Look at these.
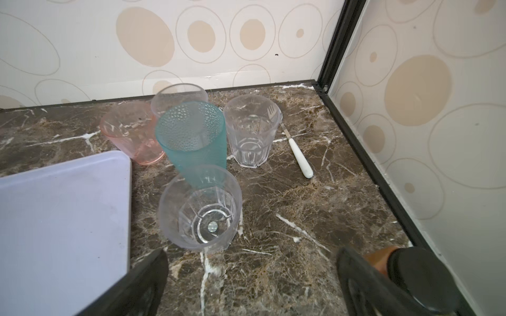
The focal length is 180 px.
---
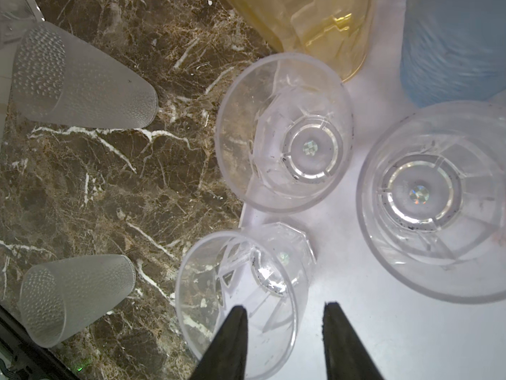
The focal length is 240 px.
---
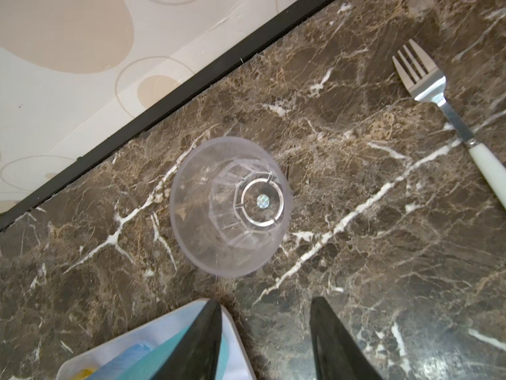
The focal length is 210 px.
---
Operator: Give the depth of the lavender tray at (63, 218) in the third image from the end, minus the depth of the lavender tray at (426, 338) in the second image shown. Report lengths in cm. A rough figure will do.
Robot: 6 cm.
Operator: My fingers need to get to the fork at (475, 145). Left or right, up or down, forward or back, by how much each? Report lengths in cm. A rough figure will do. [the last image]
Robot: Right: 17 cm, up: 4 cm, forward: 10 cm.
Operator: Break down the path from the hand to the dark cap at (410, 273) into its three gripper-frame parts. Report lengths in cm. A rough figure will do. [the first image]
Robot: Right: 12 cm, down: 5 cm, forward: 2 cm.
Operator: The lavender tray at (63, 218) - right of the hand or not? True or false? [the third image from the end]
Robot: False.
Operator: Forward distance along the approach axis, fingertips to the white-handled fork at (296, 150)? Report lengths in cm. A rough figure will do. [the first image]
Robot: 23 cm.
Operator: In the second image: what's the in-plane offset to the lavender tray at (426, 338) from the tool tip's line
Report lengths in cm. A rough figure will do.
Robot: Right: 11 cm, down: 10 cm.
